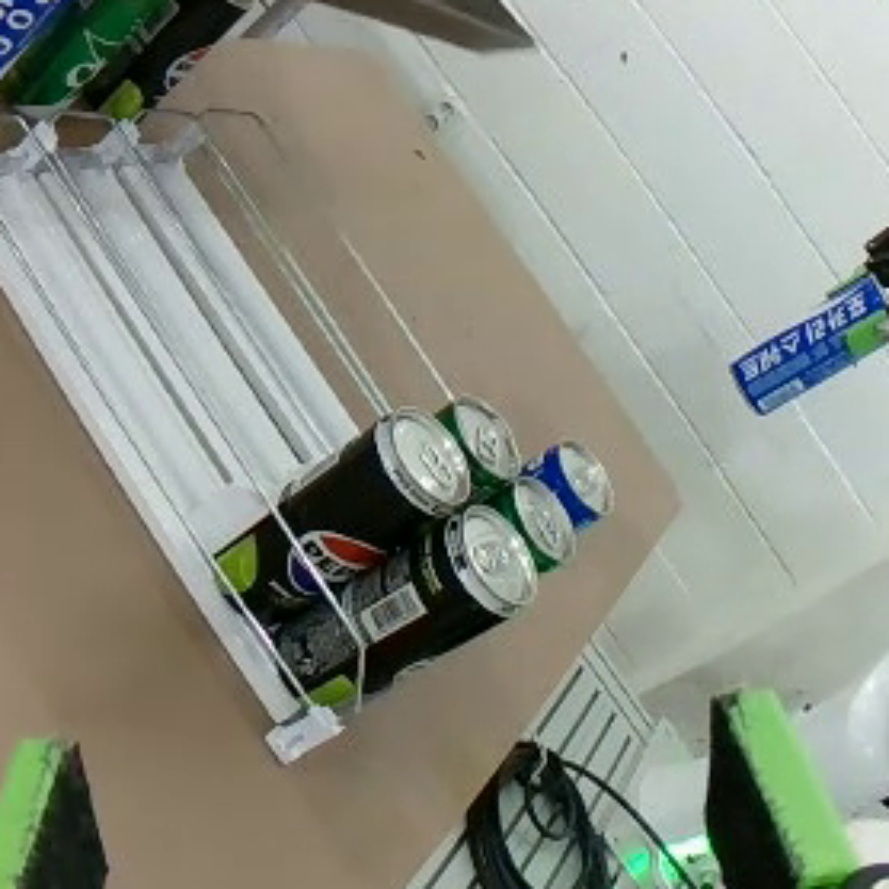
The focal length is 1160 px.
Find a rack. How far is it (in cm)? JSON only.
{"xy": [193, 343], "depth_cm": 68.7}
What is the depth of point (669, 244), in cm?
211.8
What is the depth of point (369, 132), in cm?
109.0
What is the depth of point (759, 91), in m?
1.996
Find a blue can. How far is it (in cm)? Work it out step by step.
Pixel: (570, 471)
Edges: (547, 452), (604, 512)
Size in pixels = √((604 - 547)² + (512 - 452)²) = 83 px
True size ≈ 4.9 cm
Depth = focal length × true size / size in pixels = 1160 × 4.9 / 83 = 68.5 cm
